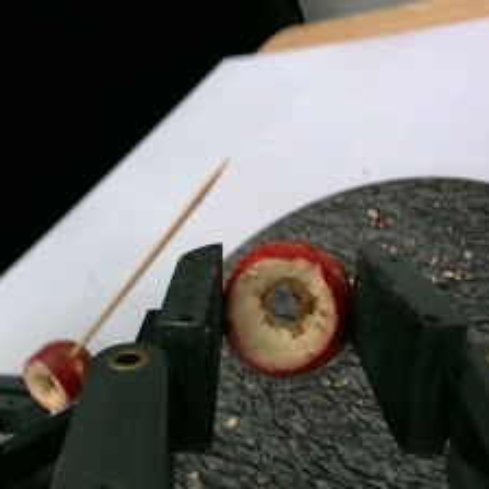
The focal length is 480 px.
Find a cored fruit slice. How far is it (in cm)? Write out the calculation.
Location: (311, 311)
Edges: (288, 241), (288, 376)
Span in the image = 376 - 241 = 135 px
Actual span: about 3.0 cm
Distance from the camera = focal length * actual span / span in the image = 480 * 3.0 / 135 = 10.7 cm
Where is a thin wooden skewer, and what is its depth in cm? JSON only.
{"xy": [212, 180], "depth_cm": 41.0}
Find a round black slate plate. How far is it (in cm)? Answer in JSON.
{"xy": [304, 463], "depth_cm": 18.6}
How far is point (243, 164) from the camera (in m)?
0.398
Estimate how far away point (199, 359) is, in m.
0.077
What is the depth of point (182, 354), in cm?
7.7
